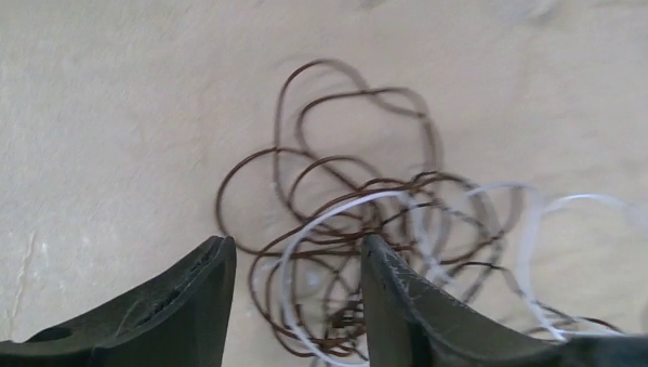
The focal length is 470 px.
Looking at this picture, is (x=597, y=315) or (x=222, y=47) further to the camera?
(x=597, y=315)

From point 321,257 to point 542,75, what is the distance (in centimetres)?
16.1

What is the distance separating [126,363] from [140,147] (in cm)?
16.1

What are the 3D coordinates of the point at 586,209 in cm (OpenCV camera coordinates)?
(14.7, 1.4, 26.0)

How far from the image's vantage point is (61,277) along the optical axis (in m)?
0.200

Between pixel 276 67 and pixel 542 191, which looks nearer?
pixel 276 67

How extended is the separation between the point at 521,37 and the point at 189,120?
0.187 m

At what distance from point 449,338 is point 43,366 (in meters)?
0.054

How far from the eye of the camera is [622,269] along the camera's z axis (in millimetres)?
262

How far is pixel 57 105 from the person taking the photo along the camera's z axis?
20.4 centimetres

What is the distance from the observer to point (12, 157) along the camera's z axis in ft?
0.653

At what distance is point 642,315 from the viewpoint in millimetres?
263

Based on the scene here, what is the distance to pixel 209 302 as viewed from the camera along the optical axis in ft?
0.373

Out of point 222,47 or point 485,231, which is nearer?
point 222,47

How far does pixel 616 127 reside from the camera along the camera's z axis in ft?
0.881

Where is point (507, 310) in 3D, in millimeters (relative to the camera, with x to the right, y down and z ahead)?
(96, 66, 245)

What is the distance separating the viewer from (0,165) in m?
0.198

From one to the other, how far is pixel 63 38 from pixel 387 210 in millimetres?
172

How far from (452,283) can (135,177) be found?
0.163 meters

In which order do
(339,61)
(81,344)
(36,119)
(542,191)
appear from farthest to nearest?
1. (542,191)
2. (339,61)
3. (36,119)
4. (81,344)

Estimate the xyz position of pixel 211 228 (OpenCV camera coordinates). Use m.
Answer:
(-0.052, 0.021, 0.215)

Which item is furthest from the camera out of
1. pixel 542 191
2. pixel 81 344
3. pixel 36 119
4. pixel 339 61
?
pixel 542 191

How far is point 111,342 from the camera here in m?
0.067
